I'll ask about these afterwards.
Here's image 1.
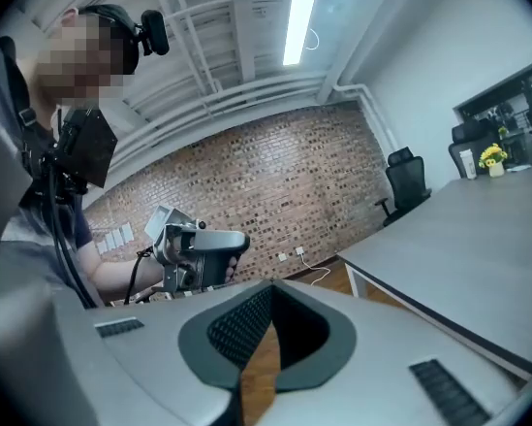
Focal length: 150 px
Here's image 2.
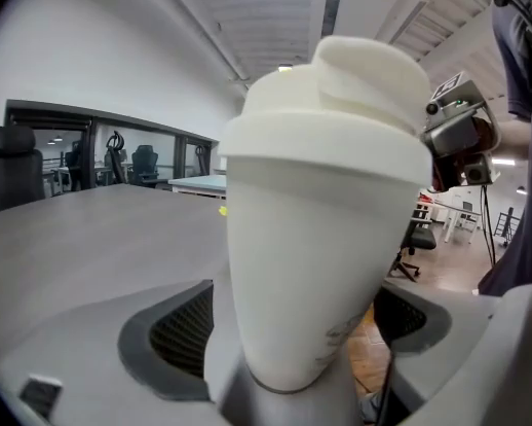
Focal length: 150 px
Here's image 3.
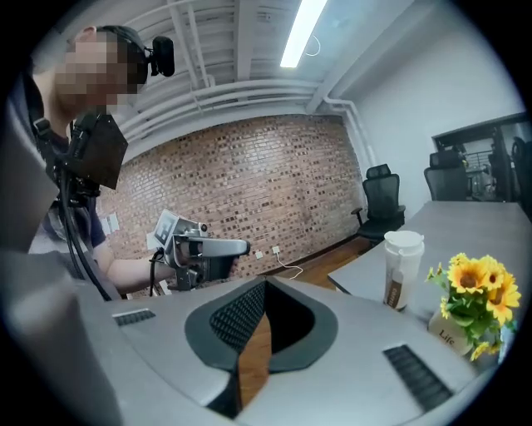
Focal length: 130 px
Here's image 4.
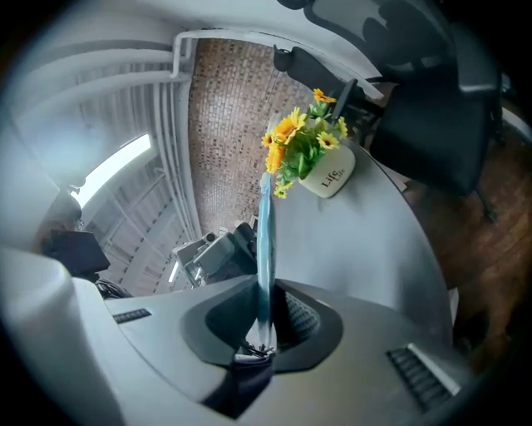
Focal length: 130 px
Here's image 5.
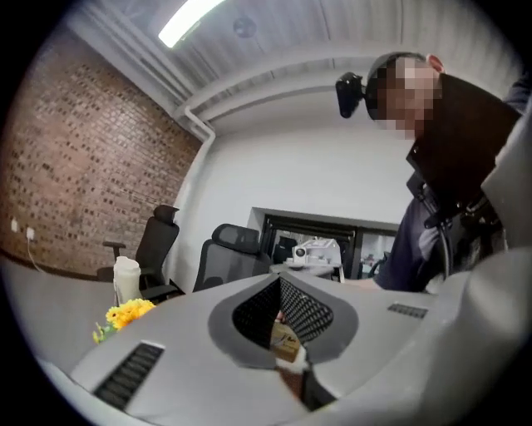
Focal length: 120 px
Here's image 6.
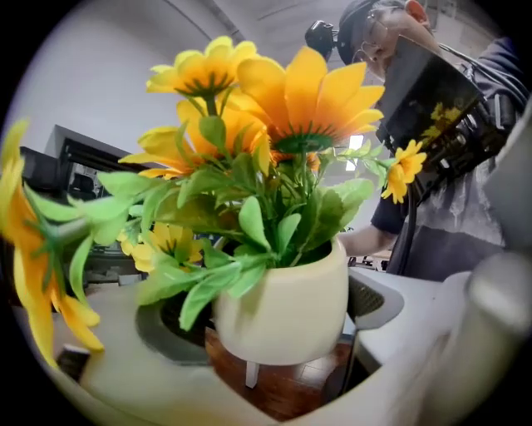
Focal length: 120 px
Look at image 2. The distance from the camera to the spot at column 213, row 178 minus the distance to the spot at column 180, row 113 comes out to -1.9 ft.
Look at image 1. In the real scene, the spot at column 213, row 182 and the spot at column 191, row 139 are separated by 2.5 ft, point to point.
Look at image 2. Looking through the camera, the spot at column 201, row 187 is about 3.5 ft away.
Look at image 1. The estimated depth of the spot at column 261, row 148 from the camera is 6.3 ft.
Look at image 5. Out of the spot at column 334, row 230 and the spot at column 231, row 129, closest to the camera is the spot at column 334, row 230.
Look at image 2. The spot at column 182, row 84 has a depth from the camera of 5.9 ft.
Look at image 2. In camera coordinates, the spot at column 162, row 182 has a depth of 4.2 ft.
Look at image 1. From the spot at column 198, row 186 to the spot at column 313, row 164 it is 5.4 ft.
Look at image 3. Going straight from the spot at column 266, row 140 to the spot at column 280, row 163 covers 1.4 ft.
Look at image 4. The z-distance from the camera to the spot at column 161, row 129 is 4.4 ft.
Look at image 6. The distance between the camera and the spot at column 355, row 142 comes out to 5.1 ft.
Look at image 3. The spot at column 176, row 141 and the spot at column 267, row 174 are 4.7 ft apart.
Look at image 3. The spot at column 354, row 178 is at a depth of 6.4 ft.
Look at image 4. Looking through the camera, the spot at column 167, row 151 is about 5.5 ft away.
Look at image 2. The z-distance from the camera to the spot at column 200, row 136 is 8.7 ft.
